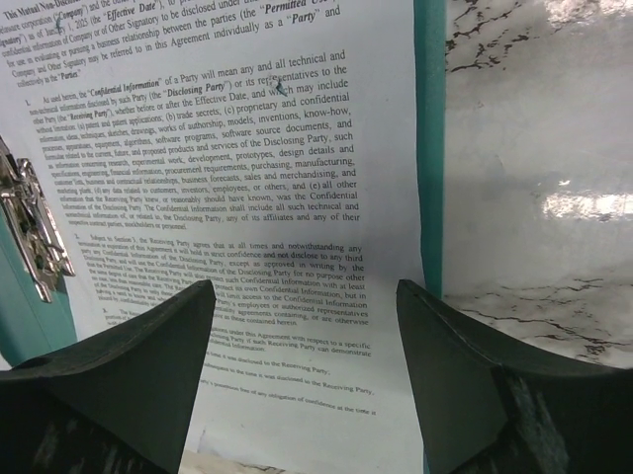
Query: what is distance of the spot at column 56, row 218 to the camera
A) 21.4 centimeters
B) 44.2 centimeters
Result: A
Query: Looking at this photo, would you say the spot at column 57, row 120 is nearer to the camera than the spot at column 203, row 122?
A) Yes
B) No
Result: B
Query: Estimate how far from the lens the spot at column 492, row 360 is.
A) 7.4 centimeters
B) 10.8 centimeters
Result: A
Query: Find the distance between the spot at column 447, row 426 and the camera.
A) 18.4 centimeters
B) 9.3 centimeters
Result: B
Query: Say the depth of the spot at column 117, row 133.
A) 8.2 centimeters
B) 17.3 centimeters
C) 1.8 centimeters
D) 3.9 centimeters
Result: B
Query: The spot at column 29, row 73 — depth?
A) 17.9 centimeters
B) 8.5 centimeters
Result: A
